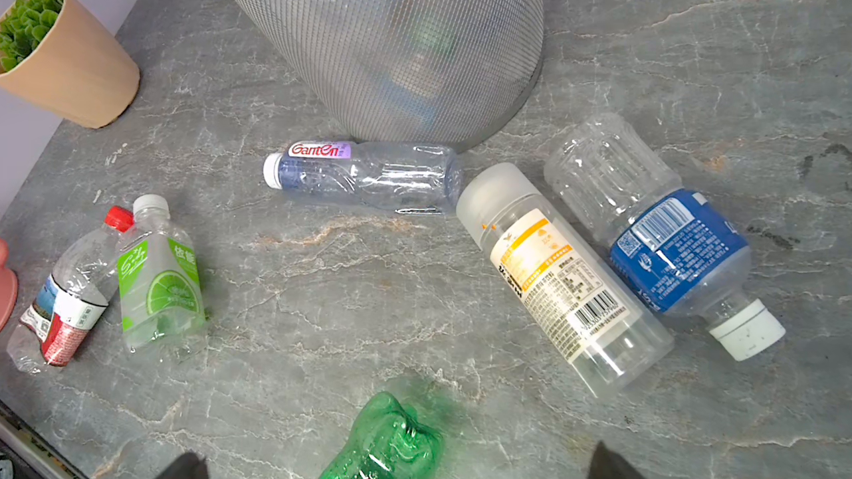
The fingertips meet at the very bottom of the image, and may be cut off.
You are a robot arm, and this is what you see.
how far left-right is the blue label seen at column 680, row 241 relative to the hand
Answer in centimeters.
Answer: Right by 16.7 centimeters
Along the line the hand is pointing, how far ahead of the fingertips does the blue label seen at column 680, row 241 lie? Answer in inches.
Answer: 6.4 inches
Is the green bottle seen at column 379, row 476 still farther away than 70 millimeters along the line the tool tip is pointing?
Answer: Yes
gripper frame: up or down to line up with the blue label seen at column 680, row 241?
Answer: Down
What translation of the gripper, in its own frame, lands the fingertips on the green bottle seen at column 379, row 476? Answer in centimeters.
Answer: Left by 0.9 centimeters; down by 16.6 centimeters; forward by 11.7 centimeters
